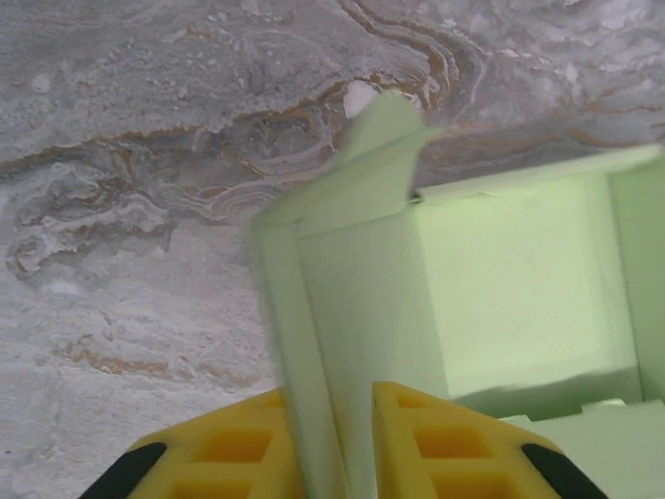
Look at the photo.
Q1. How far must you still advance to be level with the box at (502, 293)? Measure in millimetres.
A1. 116 mm

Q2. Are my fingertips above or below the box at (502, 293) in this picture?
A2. Below

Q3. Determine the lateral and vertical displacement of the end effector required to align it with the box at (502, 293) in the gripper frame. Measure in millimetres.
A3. Right by 84 mm, down by 42 mm

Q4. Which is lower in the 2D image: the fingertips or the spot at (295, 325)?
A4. The fingertips

